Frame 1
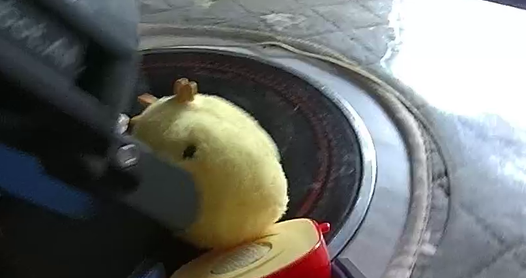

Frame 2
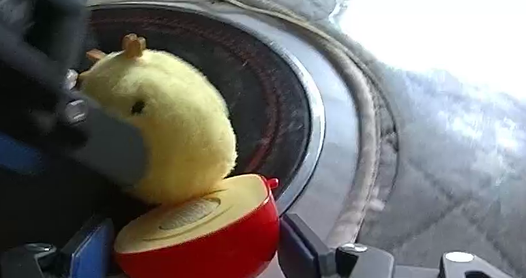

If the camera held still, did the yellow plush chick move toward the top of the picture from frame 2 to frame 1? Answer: No
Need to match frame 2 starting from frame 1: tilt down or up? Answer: Down
